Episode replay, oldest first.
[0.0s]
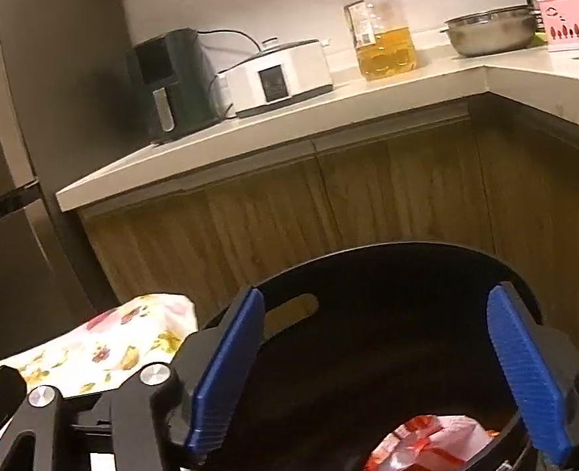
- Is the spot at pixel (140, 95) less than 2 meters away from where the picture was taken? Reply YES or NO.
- YES
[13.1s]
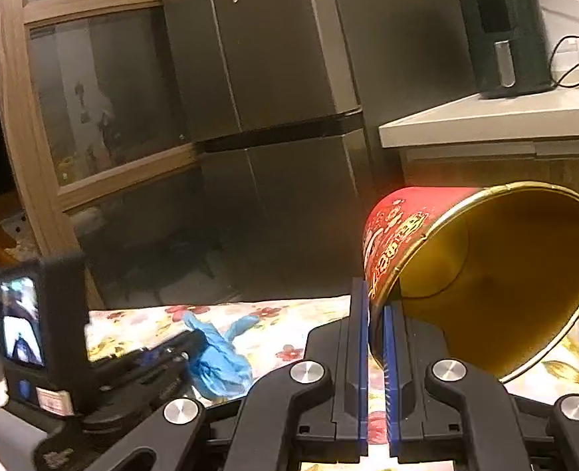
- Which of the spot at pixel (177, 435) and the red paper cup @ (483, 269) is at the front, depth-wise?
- the spot at pixel (177, 435)
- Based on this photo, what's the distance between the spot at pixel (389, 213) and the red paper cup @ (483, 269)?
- ~0.057 meters
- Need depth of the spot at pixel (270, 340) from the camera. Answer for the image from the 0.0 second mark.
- ~0.329 meters
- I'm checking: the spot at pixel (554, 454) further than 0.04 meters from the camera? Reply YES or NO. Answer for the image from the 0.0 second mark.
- YES
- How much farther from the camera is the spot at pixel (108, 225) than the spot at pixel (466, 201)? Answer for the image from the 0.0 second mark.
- ~0.187 meters
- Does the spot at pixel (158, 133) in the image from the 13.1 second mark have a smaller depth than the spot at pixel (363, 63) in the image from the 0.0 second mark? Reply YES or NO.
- NO
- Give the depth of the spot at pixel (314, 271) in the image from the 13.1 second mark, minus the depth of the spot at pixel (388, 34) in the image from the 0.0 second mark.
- 0.171 meters
